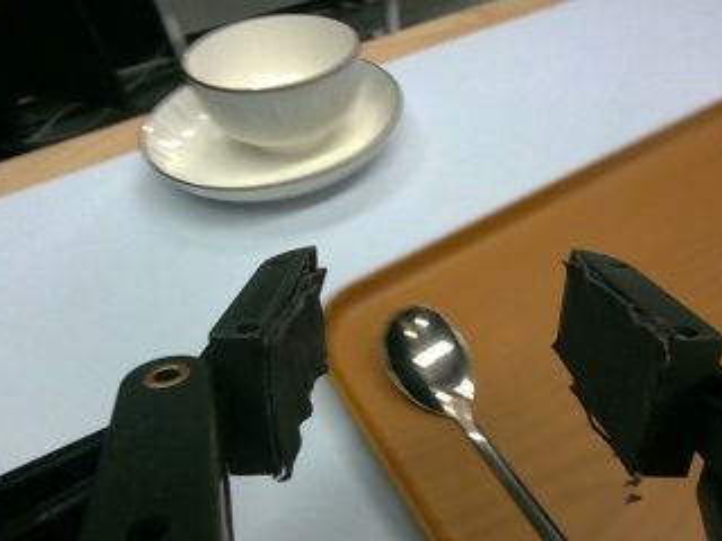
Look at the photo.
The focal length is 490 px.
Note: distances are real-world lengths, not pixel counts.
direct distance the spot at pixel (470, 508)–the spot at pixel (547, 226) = 0.163 m
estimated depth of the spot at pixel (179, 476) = 0.054 m
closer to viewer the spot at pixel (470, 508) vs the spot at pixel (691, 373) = the spot at pixel (691, 373)
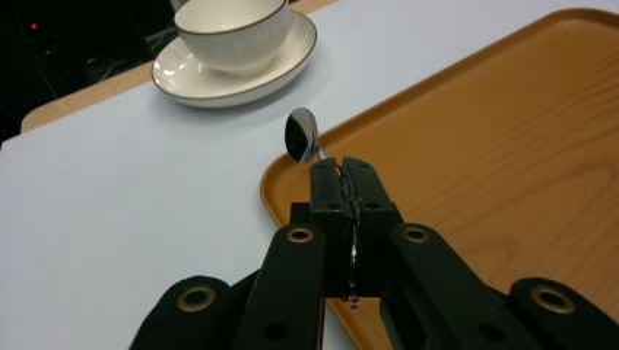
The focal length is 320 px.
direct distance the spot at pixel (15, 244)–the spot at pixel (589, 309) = 0.348 m
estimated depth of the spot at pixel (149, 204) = 0.258 m
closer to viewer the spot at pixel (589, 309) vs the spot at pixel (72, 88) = the spot at pixel (589, 309)
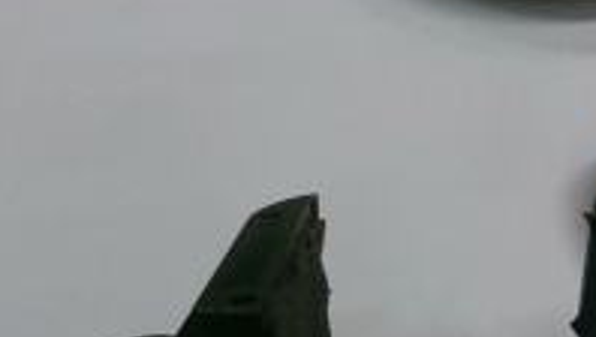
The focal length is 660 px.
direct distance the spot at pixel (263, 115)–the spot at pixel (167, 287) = 0.077 m
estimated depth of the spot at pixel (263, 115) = 0.240 m
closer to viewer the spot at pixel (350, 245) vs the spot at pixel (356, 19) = the spot at pixel (350, 245)
